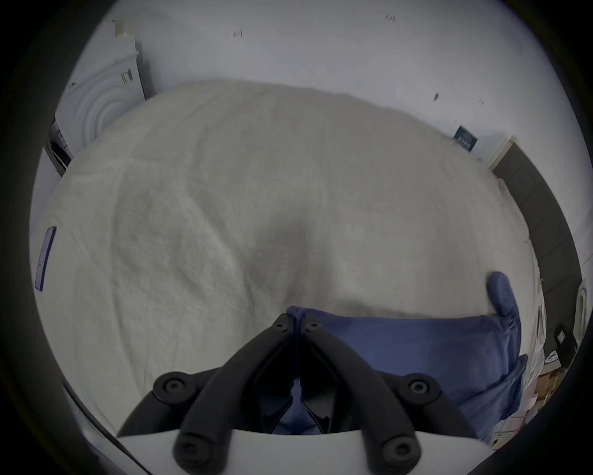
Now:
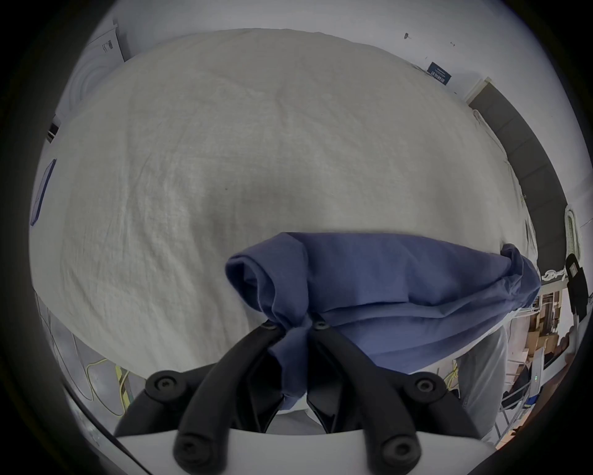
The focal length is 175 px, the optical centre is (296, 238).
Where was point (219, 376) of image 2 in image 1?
on the gripper
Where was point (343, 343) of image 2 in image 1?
on the gripper
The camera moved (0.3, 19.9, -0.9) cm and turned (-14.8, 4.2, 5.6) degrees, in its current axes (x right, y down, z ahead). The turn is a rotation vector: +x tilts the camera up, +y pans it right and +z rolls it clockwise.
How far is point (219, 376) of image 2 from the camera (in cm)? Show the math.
Same point in image 1: it moves with the camera, so can't triangulate
Depth by eye ~ 4.7 cm
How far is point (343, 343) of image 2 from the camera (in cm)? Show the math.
Same point in image 1: it moves with the camera, so can't triangulate
Depth by eye ~ 7.2 cm
